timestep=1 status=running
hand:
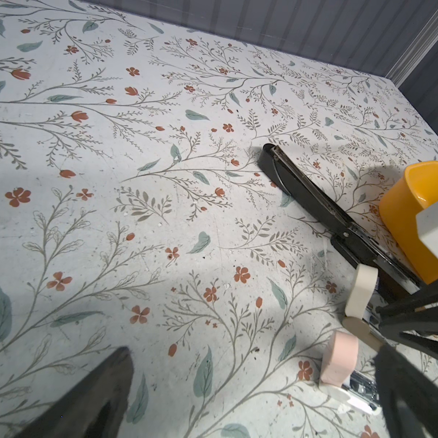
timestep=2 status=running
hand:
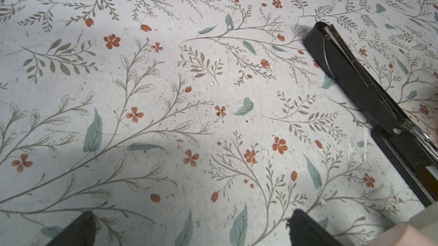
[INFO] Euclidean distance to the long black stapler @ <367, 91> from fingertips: 24.9 centimeters
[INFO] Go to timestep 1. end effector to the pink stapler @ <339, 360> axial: 4.6 centimeters
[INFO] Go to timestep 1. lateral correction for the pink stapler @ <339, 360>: right: 5.9 centimeters
